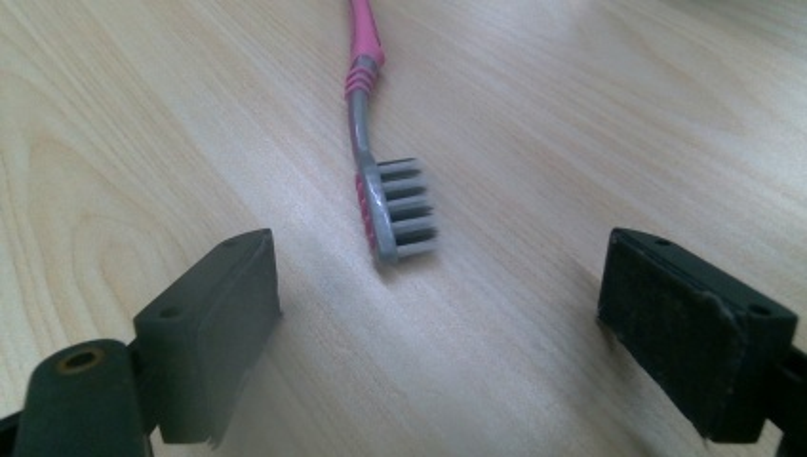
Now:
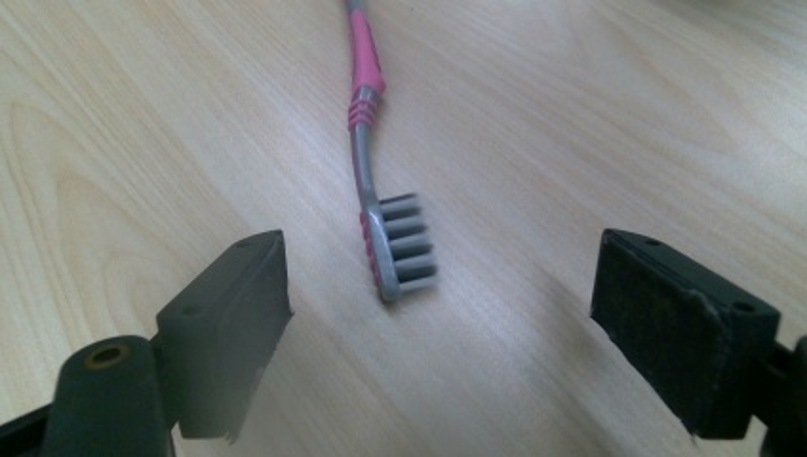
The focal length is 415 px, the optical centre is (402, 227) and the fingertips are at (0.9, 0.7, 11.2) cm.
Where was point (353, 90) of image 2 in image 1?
[351, 61]
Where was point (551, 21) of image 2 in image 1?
[551, 10]
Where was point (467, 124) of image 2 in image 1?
[468, 99]
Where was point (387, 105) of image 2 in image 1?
[385, 81]
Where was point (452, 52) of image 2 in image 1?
[452, 34]
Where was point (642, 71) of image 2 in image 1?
[644, 55]
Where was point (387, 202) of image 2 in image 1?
[385, 164]
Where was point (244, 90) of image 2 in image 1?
[239, 63]
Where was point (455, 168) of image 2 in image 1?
[456, 139]
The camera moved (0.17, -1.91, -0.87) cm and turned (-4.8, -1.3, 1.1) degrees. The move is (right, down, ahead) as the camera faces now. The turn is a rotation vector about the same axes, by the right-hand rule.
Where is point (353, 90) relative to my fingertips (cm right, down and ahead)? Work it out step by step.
Same point in image 1: (351, 61)
Lens distortion: small
Corrected for the turn = (351, 61) rotated by (4.8, 1.3, -1.1) degrees = (355, 21)
Disparity in y = 21 - 90 = -69 px
Pixels from centre = 21 - 227 = -206 px
Depth = (focal length × move down - pixels from centre × move ahead) / disparity = (415 × (-1.91) - (-206) × (-0.87)) / (-69) = (-792.65 - 179.22) / (-69) = -971.87 / (-69) = 14.1 cm
Right of the camera = (x - centre x) × depth / focal length = (353 - 402) × 14.1 / 415 = -1.7 cm
Down from the camera = (y - centre y) × depth / focal length = (90 - 227) × 14.1 / 415 = -4.7 cm
Offset = (right, down, depth) - fingertips = (-1.7, -4.7, 14.1) - (0.9, 0.7, 11.2) = (-2.6, -5.4, 2.9) cm
Between the fingers? no
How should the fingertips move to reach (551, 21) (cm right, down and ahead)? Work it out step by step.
Same point in image 1: (551, 10)
Lens distortion: small
Corrected for the turn = (551, 10) rotated by (4.8, 1.3, -1.1) degrees = (565, -42)
Disparity in y = -42 - 21 = -63 px
Pixels from centre = -42 - 227 = -269 px
Depth = (focal length × move down - pixels from centre × move ahead) / disparity = (415 × (-1.91) - (-269) × (-0.87)) / (-63) = (-792.65 - 234.03) / (-63) = -1026.68 / (-63) = 16.3 cm
Right of the camera = (x - centre x) × depth / focal length = (551 - 402) × 16.3 / 415 = 5.9 cm
Down from the camera = (y - centre y) × depth / focal length = (21 - 227) × 16.3 / 415 = -8.1 cm
Offset = (right, down, depth) - fingertips = (5.9, -8.1, 16.3) - (0.9, 0.7, 11.2) = (5.0, -8.8, 5.1) cm
Between the fingers? no
